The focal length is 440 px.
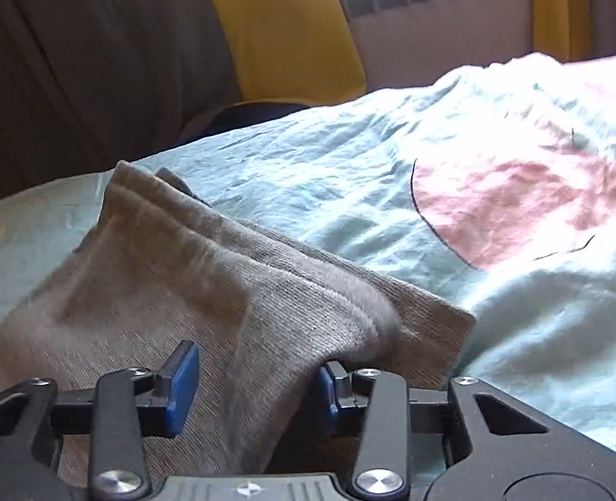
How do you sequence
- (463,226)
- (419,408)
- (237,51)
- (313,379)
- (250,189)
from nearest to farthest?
1. (419,408)
2. (313,379)
3. (463,226)
4. (250,189)
5. (237,51)

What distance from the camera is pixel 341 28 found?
35.19 inches

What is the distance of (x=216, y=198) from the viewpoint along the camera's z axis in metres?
0.322

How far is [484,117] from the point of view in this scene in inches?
11.43

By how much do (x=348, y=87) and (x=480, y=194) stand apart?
2.698 feet

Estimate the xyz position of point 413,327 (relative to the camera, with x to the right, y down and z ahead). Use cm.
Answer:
(3.5, 2.5, 14.3)

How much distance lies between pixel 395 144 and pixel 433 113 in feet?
0.154

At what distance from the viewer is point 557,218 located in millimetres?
206

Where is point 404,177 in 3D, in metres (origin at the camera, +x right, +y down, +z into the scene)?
(0.062, -0.046, 0.272)

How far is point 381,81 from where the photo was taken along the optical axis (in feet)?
3.334

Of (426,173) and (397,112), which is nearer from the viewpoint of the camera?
(426,173)

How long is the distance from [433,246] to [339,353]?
0.392 ft

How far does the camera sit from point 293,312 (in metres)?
0.137

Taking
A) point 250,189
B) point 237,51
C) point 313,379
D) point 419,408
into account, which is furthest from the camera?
point 237,51

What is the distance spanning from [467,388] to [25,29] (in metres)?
1.161

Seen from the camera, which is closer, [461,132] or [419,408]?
[419,408]

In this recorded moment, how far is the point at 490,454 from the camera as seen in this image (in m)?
0.063

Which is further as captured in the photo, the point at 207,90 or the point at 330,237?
the point at 207,90

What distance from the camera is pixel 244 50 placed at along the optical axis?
93.9cm

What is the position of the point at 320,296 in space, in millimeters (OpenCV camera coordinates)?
(4, 14, 140)

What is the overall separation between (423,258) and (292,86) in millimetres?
870

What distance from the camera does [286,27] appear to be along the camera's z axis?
2.929 feet

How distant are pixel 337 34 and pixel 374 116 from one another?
2.210 ft
